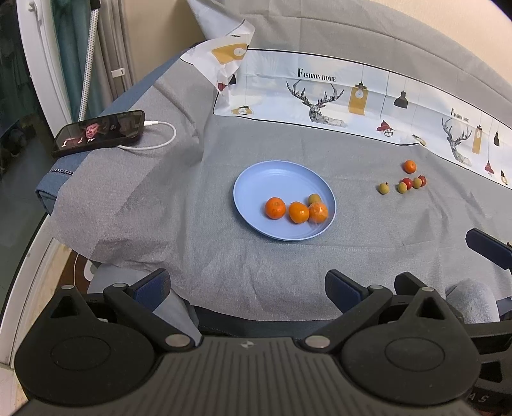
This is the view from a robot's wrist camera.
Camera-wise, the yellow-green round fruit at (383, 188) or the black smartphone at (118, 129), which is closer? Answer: the black smartphone
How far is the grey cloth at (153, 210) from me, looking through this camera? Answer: around 31.3 centimeters
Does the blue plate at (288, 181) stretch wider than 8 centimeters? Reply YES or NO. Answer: YES
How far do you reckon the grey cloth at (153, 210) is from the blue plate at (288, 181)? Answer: around 28.0 centimeters
